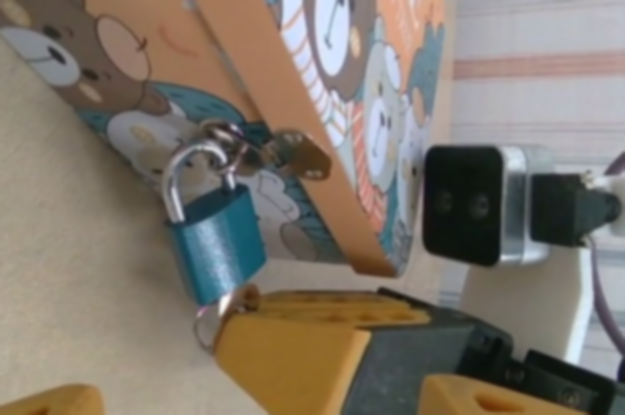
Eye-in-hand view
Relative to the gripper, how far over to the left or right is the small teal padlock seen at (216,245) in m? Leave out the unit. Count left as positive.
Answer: +0.010
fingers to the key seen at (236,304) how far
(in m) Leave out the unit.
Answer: 0.080
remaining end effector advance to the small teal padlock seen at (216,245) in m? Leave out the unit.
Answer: 0.066
